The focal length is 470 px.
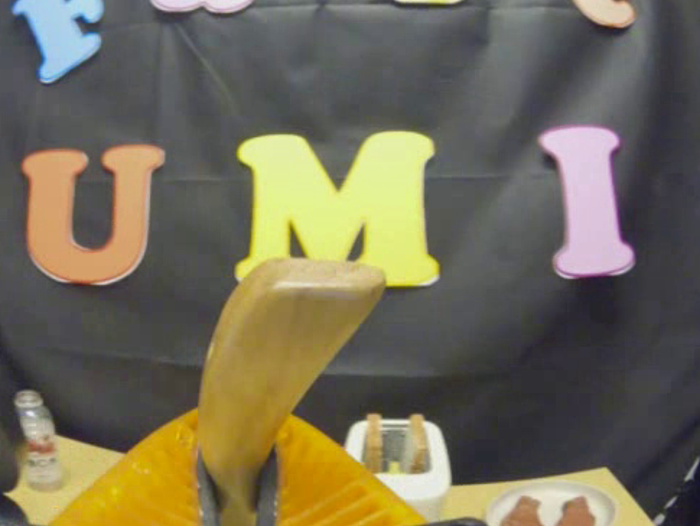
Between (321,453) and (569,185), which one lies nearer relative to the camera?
(321,453)

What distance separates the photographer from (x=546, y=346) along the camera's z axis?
0.776 metres

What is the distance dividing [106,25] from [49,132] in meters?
0.295

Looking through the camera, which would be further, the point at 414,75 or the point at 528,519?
the point at 414,75

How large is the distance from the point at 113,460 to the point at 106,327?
0.289 metres

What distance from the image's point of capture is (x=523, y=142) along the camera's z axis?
79.0 centimetres

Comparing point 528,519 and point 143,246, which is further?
point 143,246

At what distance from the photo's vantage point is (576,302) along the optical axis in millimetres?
772

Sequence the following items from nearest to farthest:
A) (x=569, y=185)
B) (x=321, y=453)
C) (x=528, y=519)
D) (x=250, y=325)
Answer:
(x=250, y=325) → (x=321, y=453) → (x=528, y=519) → (x=569, y=185)

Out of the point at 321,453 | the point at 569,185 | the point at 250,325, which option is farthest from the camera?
the point at 569,185

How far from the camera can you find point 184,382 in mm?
776

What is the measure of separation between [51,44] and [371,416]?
1.035 m

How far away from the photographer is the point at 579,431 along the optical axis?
0.781m

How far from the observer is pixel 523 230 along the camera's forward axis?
0.778 m

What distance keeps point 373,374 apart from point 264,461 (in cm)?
69.7

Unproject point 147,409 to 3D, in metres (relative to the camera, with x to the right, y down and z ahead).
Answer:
(-0.360, 0.322, 0.771)

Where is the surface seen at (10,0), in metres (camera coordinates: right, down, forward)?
(-0.773, -0.732, 0.721)

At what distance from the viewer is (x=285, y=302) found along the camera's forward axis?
0.086 metres

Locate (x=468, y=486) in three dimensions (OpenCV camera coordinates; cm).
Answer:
(22.2, 41.4, 67.7)

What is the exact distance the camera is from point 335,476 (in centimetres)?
10.2

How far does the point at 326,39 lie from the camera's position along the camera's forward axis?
2.575 feet

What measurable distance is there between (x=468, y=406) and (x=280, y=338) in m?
0.779

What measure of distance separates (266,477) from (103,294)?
804 mm
